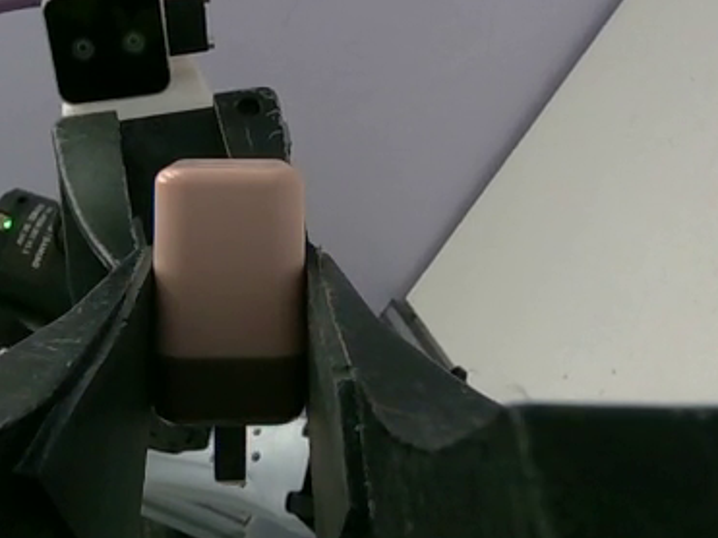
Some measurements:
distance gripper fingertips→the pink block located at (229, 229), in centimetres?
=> 2.3
